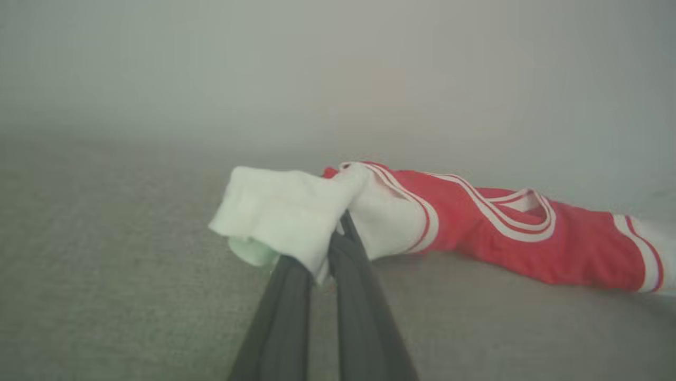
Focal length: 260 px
The garment @ column 502, row 233 — depth?

8.5 inches.

Point column 552, row 174 — depth?

15.7 inches.

Point column 396, row 298 — depth?

6.7 inches.

Point column 169, row 250 — depth?

6.0 inches.

